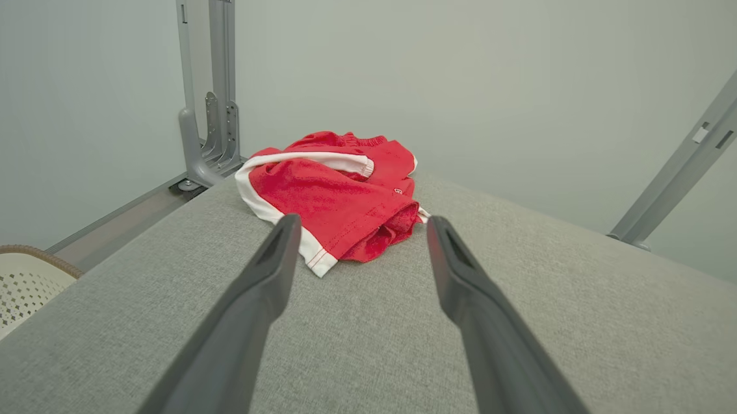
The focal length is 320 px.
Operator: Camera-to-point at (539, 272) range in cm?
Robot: The photo places the point at (539, 272) at a depth of 31.8 cm.
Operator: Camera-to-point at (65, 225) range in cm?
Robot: The photo places the point at (65, 225) at a depth of 55.1 cm.
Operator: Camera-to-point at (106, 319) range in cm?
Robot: The photo places the point at (106, 319) at a depth of 20.2 cm.
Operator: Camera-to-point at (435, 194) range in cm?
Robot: The photo places the point at (435, 194) at a depth of 40.7 cm.
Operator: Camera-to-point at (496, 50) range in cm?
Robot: The photo places the point at (496, 50) at a depth of 60.2 cm.
